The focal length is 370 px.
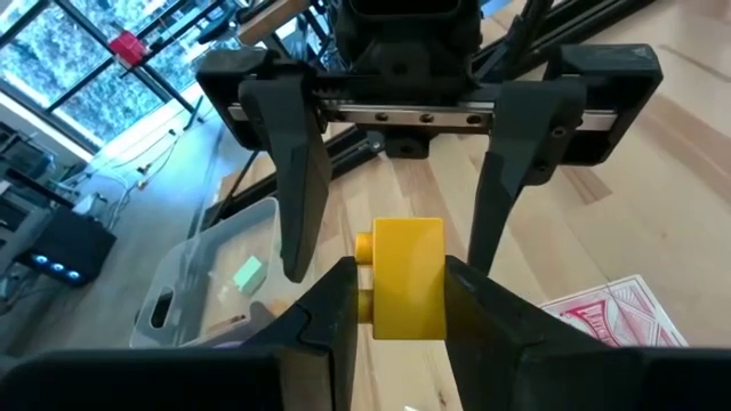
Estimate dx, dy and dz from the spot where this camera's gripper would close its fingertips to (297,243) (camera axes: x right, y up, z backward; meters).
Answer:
(-0.035, 0.006, -0.024)

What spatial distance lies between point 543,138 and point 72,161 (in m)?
5.621

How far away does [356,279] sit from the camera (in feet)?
0.295

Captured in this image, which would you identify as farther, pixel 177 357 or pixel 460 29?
pixel 460 29

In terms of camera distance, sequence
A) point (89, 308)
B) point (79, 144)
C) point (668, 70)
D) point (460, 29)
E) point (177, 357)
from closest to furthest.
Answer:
point (177, 357), point (460, 29), point (668, 70), point (89, 308), point (79, 144)

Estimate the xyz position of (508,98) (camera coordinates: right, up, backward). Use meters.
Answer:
(0.049, 0.039, -0.129)

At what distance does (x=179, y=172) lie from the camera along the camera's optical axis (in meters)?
3.423

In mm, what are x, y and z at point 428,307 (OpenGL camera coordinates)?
(15, -25, -94)

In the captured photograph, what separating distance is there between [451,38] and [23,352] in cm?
391.7

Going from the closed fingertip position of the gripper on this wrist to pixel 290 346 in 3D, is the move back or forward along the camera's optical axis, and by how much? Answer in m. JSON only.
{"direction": "back", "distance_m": 0.051}

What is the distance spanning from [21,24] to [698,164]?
17.438 ft

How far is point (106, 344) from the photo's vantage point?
226.1 centimetres

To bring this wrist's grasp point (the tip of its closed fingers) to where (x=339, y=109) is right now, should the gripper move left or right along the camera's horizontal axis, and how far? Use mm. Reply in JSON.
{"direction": "left", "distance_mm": 23}

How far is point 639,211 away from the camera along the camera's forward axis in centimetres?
28.5

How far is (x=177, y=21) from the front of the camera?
145.86 inches

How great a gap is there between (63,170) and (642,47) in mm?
5641

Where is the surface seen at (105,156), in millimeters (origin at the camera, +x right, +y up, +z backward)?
(-3317, 657, -4633)

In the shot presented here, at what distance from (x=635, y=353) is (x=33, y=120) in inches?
223.83

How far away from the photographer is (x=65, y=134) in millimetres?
4365

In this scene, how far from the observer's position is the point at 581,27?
42.8cm

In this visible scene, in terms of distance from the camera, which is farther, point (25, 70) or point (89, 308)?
point (25, 70)

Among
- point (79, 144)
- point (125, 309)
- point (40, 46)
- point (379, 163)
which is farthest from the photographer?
point (79, 144)

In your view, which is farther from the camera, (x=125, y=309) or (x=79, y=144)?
(x=79, y=144)

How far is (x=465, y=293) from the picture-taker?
0.263 feet

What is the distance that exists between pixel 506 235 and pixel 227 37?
13.805 ft

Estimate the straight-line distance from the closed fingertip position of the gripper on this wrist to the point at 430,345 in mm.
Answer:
224

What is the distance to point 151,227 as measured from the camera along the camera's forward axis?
301.1 cm
